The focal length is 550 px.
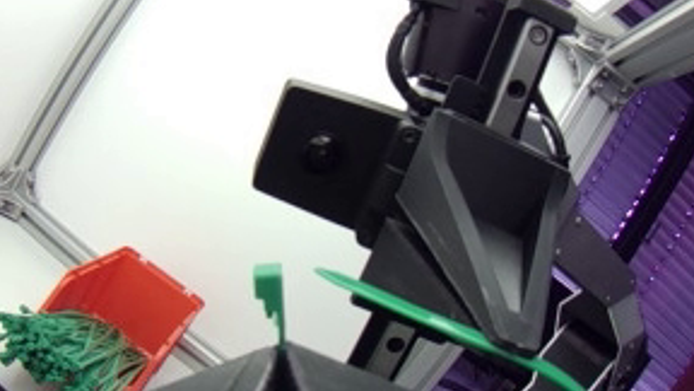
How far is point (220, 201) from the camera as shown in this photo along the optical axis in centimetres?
84.2

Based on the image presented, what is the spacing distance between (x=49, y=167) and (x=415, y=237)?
88.1 cm

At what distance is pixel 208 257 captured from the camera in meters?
0.845

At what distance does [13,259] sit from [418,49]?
71.7cm

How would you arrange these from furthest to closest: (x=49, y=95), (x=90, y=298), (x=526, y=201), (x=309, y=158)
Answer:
1. (x=49, y=95)
2. (x=90, y=298)
3. (x=309, y=158)
4. (x=526, y=201)

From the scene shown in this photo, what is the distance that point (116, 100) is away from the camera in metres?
0.846

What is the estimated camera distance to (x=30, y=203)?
0.824 meters

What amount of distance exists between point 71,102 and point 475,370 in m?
1.721

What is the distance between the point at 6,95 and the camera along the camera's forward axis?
2.386ft

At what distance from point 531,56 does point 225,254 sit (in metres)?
0.733

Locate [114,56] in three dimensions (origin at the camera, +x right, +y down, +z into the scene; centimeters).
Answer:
(-38.8, -23.9, 84.5)

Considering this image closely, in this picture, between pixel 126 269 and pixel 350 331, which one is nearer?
pixel 126 269

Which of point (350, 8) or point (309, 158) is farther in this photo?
point (350, 8)

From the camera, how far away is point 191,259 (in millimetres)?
846

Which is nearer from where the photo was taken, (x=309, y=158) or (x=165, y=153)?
(x=309, y=158)

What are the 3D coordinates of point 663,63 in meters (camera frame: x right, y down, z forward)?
(0.431, -0.176, 0.634)

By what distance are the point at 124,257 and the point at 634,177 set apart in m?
2.513

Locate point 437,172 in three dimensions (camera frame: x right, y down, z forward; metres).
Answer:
(0.025, -0.006, 0.148)

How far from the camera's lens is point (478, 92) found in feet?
0.586

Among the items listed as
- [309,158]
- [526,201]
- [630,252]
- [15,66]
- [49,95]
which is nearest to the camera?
[526,201]

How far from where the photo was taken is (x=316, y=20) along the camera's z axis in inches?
32.58

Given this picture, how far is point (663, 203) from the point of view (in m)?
2.370

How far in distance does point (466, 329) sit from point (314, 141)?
10.7 centimetres
